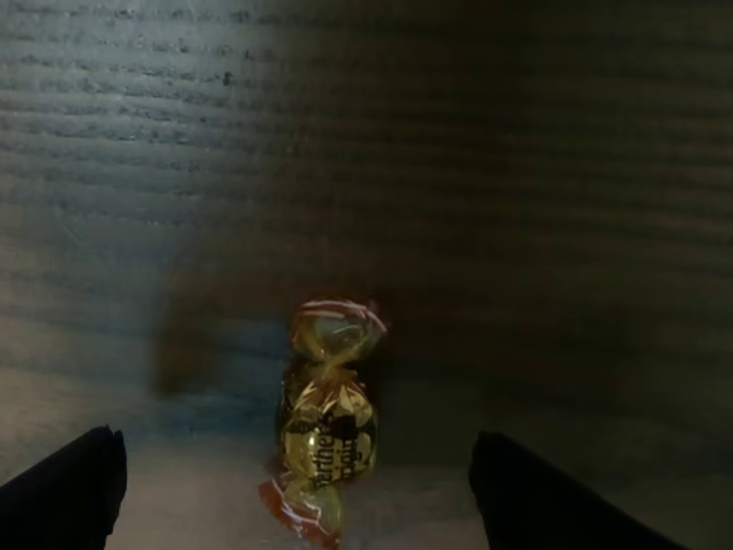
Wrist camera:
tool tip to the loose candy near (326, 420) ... 0.2 inches
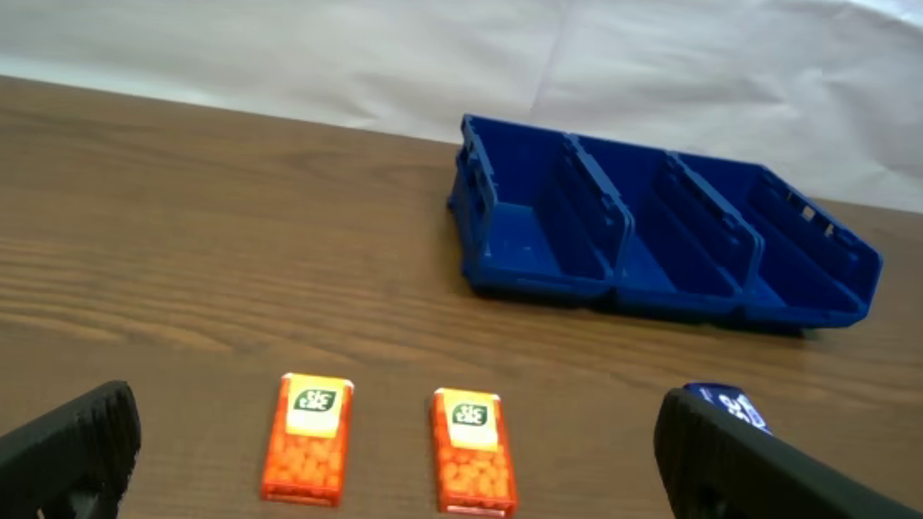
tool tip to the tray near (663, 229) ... 17.7 inches
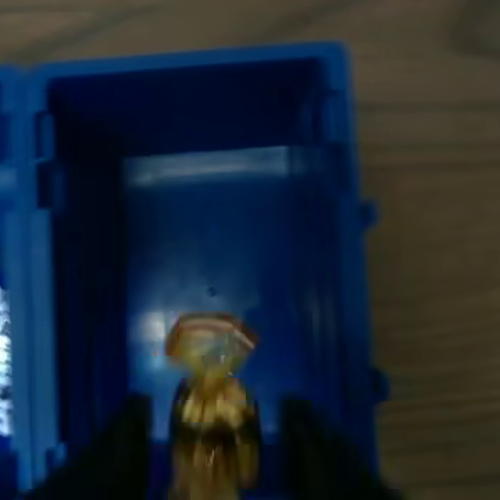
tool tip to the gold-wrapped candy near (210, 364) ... 0.7 inches
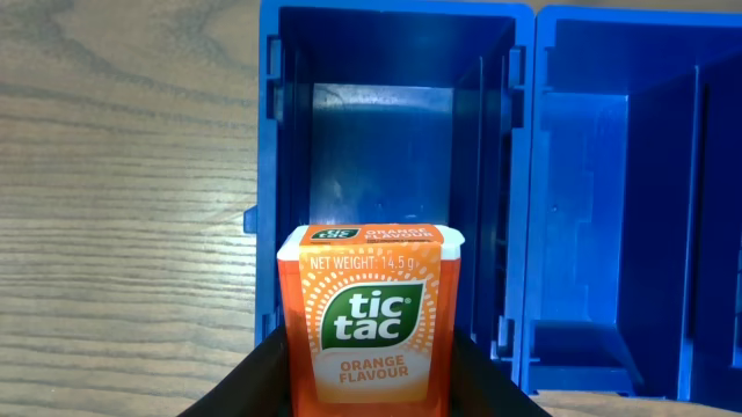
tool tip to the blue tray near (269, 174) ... 2.7 inches
